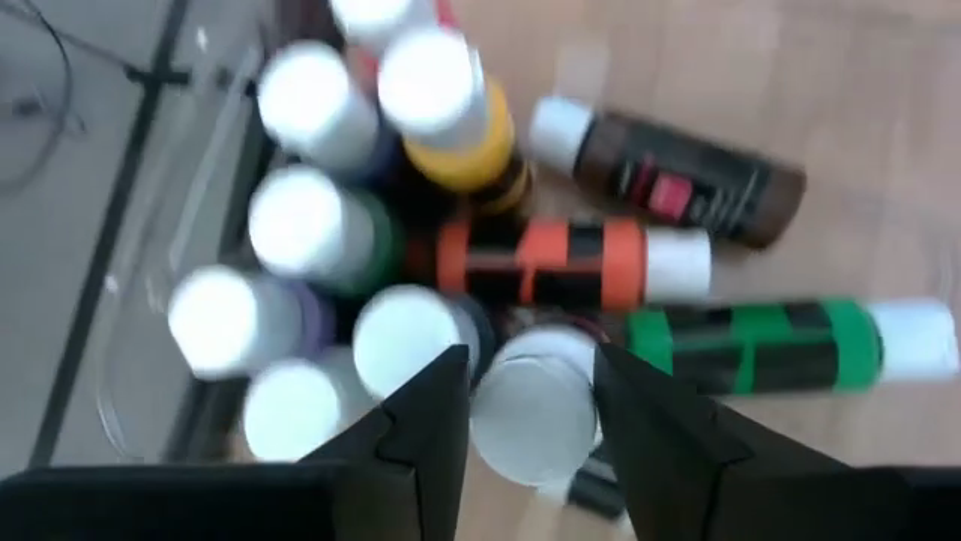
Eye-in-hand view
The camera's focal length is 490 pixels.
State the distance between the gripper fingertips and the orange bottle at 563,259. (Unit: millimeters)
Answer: 52
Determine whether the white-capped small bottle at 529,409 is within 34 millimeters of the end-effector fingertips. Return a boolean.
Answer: True
